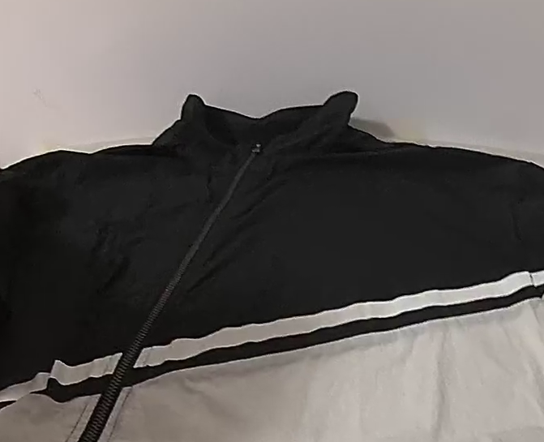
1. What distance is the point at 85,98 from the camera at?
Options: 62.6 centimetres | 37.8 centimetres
62.6 centimetres
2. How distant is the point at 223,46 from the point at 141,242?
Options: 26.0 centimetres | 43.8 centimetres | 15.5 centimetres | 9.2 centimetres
26.0 centimetres
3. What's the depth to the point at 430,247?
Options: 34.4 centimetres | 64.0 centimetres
34.4 centimetres
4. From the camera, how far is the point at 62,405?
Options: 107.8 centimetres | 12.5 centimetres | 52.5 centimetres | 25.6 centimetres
25.6 centimetres
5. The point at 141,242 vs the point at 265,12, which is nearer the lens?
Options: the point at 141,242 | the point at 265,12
the point at 141,242
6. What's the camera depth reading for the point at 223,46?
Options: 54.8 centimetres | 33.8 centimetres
54.8 centimetres
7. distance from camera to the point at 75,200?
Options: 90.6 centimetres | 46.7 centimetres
46.7 centimetres
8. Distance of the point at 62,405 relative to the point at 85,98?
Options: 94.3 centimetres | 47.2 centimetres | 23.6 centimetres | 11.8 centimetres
47.2 centimetres
